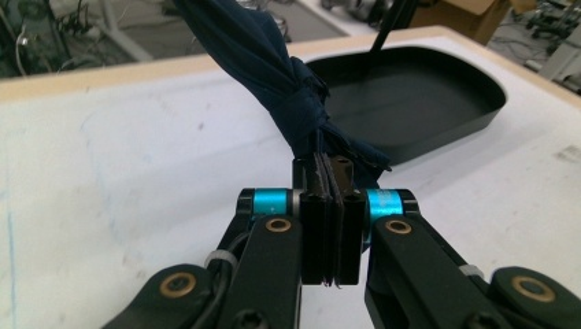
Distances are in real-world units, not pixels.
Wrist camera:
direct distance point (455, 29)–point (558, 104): 1.665 m
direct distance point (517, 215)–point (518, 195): 0.031 m
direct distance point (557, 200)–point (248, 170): 0.302 m
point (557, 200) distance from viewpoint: 0.291 m
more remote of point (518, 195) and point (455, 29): Point (455, 29)
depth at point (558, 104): 0.440 m
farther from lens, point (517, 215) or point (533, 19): Point (533, 19)
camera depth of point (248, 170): 0.255 m
